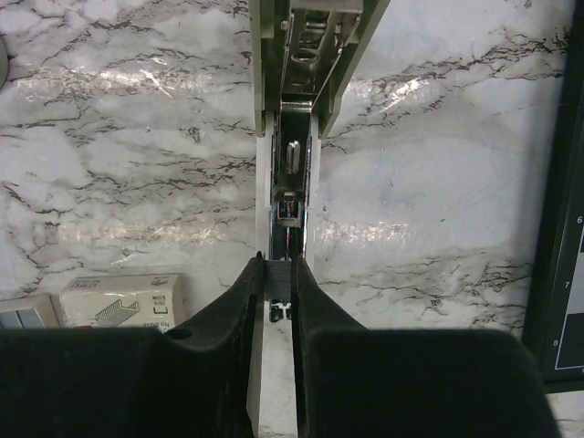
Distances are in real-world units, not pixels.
How far is the spot at (518, 158) from the spot at (415, 203)?
Answer:
About 2.3 inches.
How far is the spot at (340, 312) from the spot at (14, 129)?
Answer:
About 6.6 inches.
How far is the spot at (63, 23) from the spot at (151, 46)?
Answer:
About 1.5 inches.
